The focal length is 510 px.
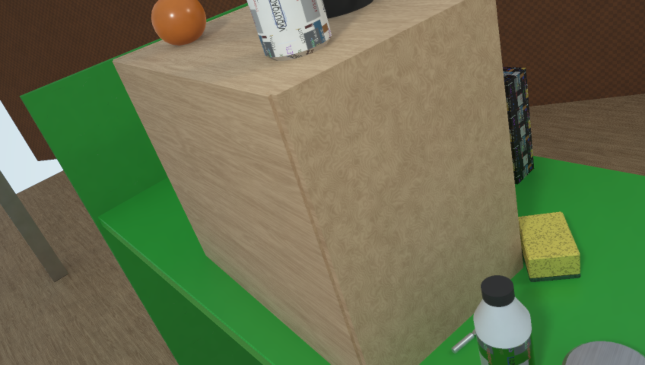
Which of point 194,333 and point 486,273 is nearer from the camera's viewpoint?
point 486,273

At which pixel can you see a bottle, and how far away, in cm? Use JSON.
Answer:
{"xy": [503, 325], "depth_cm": 48.2}

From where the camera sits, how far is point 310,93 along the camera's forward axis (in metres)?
0.41

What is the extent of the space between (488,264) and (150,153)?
906 millimetres

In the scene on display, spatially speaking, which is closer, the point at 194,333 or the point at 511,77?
the point at 511,77

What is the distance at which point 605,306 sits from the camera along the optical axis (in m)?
0.60

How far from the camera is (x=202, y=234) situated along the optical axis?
2.830 feet

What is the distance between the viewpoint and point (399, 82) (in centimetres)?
47.0

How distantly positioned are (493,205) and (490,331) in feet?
0.57

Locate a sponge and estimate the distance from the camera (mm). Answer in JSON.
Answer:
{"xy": [548, 248], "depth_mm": 650}

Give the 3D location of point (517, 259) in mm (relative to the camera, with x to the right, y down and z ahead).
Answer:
(260, 103, 676)

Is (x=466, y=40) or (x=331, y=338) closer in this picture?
(x=466, y=40)

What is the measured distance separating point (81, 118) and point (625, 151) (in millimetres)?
2360

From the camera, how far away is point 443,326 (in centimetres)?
61.1

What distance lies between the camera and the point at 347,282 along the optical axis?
0.49 metres

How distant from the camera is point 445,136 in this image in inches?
20.76

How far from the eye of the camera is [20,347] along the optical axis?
7.812 feet

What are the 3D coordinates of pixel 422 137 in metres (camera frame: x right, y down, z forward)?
(0.100, -0.045, 0.507)

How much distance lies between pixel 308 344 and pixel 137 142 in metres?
0.77
